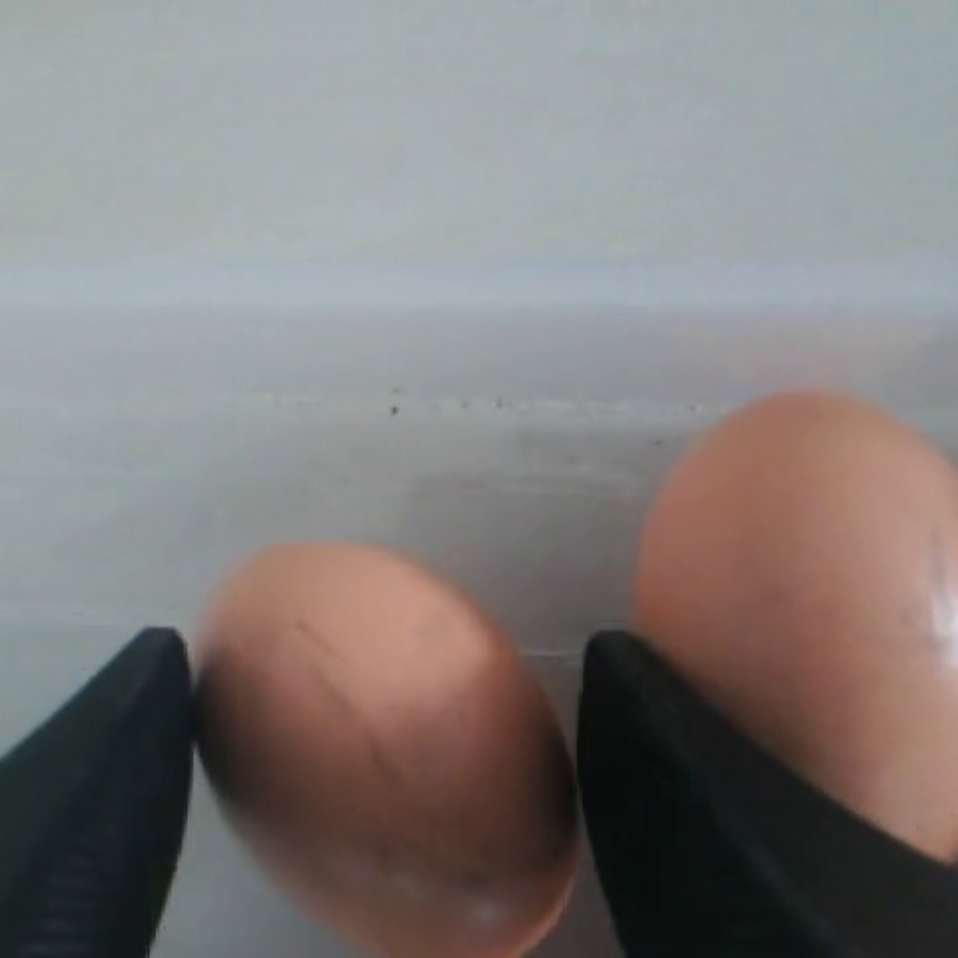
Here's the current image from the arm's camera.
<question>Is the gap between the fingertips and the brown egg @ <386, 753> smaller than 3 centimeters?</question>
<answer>Yep</answer>
